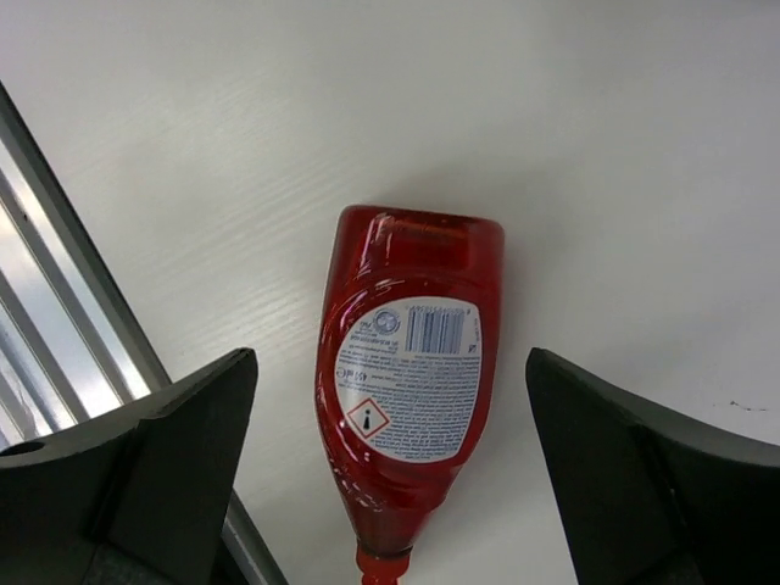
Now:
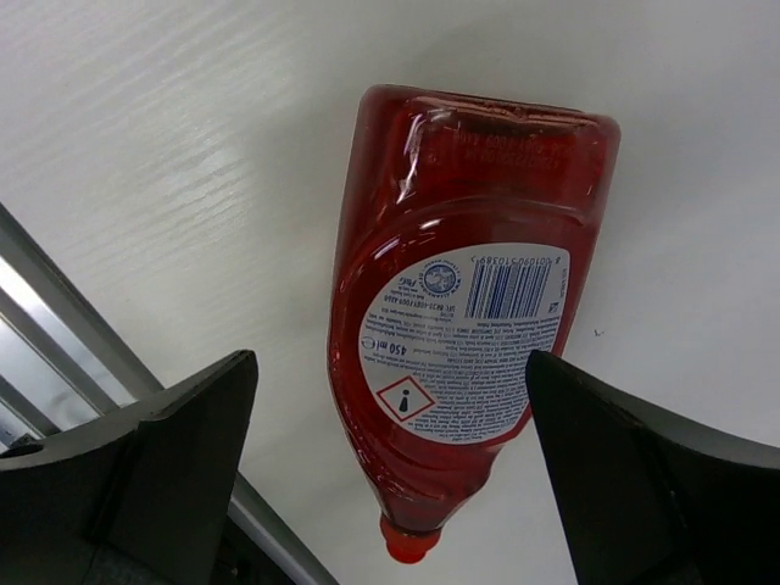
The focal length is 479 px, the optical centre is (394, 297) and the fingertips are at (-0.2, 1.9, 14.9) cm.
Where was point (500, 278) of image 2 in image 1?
[427, 321]
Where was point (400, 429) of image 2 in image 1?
[364, 445]
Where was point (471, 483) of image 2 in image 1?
[427, 502]
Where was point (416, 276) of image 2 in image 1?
[370, 320]
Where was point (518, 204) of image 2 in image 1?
[437, 271]
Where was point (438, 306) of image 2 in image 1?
[386, 342]
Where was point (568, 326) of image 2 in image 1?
[490, 367]
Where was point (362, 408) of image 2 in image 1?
[337, 427]
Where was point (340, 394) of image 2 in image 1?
[321, 416]
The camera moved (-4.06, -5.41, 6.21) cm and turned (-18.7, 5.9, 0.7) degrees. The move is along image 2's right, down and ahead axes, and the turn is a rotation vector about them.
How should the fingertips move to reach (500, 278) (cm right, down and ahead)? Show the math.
In image 1: (427, 321)
Lens distortion: small
With the camera's turn undone = (427, 321) rotated by (18.7, -5.9, -0.7) degrees = (377, 161)
Shift in x = 377 - 500 = -123 px
Pixels from centre = 377 - 394 = -17 px
Depth = (focal length · move right - pixels from centre · move ahead) / shift = (479 · (-4.06) - (-17) · 6.21) / (-123) = (-1944.74 - (-105.57)) / (-123) = -1839.17 / (-123) = 15.0 cm
Right of the camera = (x - centre x) · depth / focal length = (500 - 394) · 15.0 / 479 = 3.3 cm
Down from the camera = (y - centre y) · depth / focal length = (278 - 297) · 15.0 / 479 = -0.6 cm
From the fingertips = (right, down, depth) - fingertips = (3.3, -0.6, 15.0) - (-0.2, 1.9, 14.9) = (3.5, -2.5, 0.1) cm
Would closing now pinch that exact spot? no
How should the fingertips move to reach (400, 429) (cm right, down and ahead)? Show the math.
In image 1: (364, 445)
Lens distortion: small
With the camera's turn undone = (364, 445) rotated by (18.7, -5.9, -0.7) degrees = (317, 285)
Shift in y = 285 - 429 = -144 px
Pixels from centre = 285 - 297 = -12 px
Depth = (focal length · move down - pixels from centre · move ahead) / shift = (479 · (-5.41) - (-12) · 6.21) / (-144) = (-2591.39 - (-74.52)) / (-144) = -2516.87 / (-144) = 17.5 cm
Right of the camera = (x - centre x) · depth / focal length = (400 - 394) · 17.5 / 479 = 0.2 cm
Down from the camera = (y - centre y) · depth / focal length = (429 - 297) · 17.5 / 479 = 4.8 cm
From the fingertips = (right, down, depth) - fingertips = (0.2, 4.8, 17.5) - (-0.2, 1.9, 14.9) = (0.4, 2.9, 2.6) cm
Would closing now pinch that exact spot? no
